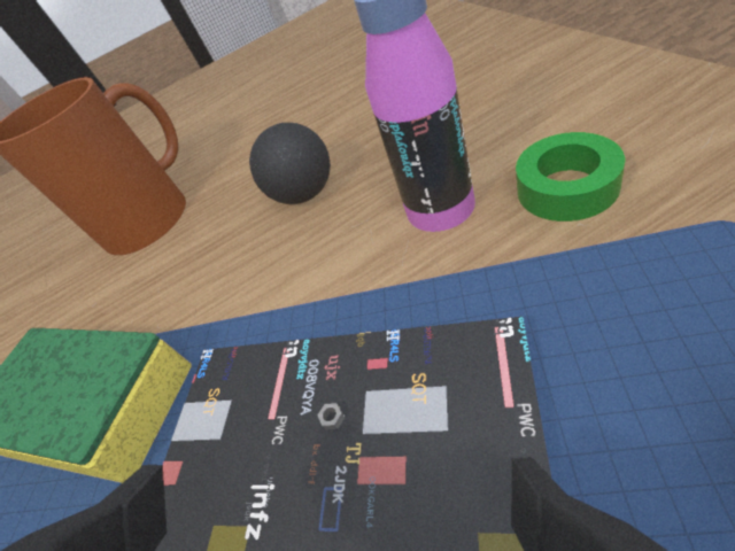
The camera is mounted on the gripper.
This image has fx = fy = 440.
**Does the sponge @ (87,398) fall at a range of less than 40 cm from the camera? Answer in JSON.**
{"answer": true}

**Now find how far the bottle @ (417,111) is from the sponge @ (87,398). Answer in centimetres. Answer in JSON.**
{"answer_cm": 21.1}

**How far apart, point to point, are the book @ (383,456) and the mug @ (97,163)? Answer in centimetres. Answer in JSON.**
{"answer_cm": 27.7}

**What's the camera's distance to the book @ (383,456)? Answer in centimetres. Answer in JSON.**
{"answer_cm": 17.7}

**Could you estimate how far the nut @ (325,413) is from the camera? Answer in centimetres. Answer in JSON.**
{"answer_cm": 19.4}

